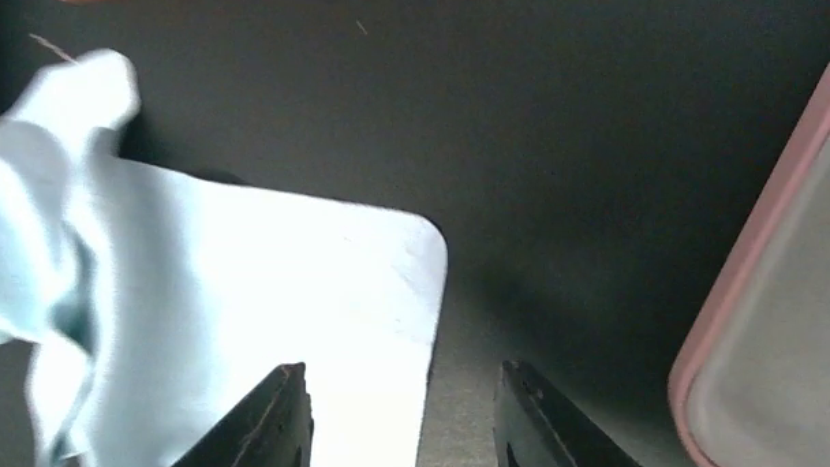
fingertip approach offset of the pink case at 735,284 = 19 millimetres
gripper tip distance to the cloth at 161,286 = 95 millimetres
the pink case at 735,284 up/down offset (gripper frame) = 10 millimetres up
